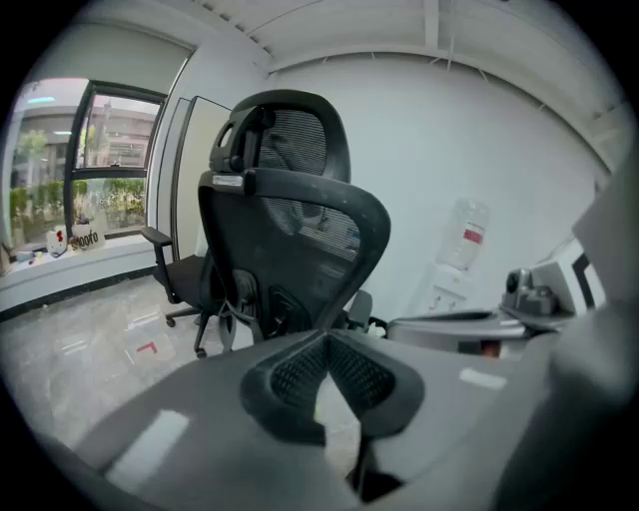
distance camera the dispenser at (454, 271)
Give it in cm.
72.1 centimeters
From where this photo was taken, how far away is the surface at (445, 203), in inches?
29.2 inches
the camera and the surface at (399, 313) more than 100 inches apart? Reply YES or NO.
NO
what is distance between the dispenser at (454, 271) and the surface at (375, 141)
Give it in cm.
98.0 centimeters
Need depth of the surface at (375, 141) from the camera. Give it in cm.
84.3 centimeters
